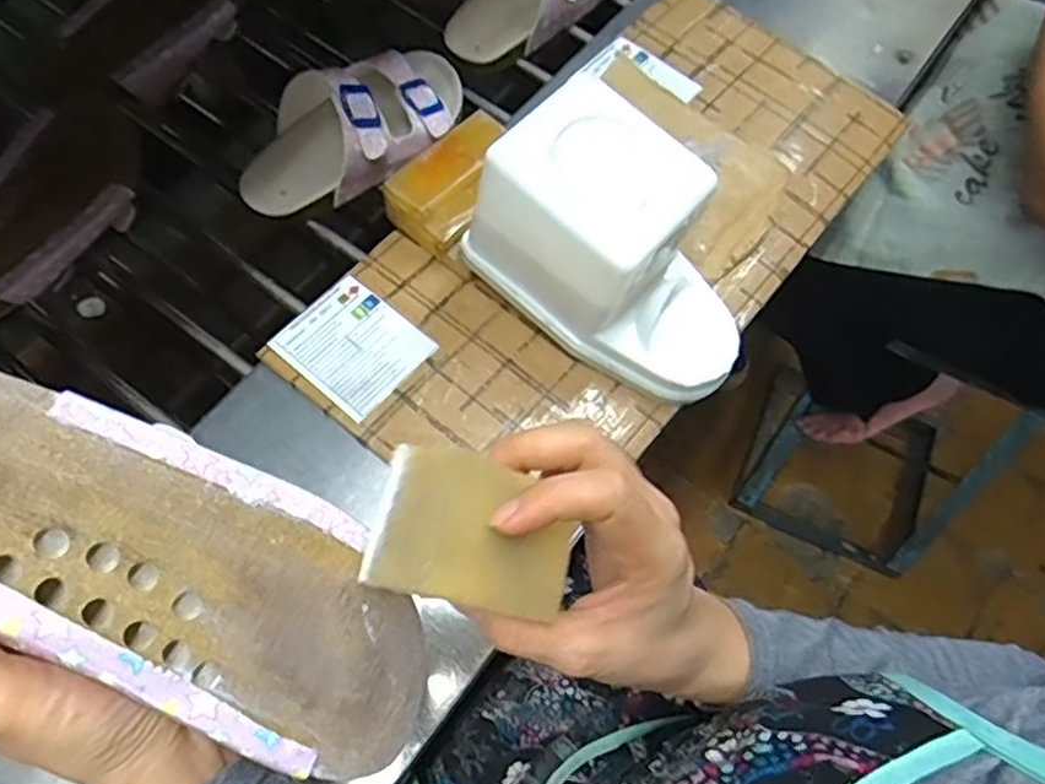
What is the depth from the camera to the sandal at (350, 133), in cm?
57.3
